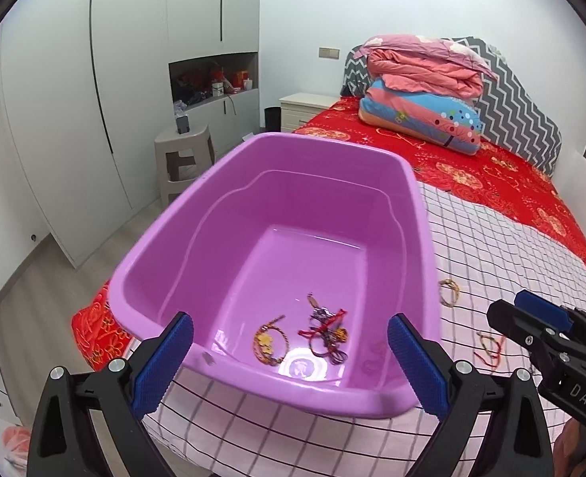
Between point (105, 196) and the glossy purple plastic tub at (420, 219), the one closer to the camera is the glossy purple plastic tub at (420, 219).
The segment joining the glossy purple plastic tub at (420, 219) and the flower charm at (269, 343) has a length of 24 cm.
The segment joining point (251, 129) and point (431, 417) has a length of 242 cm.
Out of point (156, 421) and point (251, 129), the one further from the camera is point (251, 129).
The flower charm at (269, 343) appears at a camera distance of 31 cm.
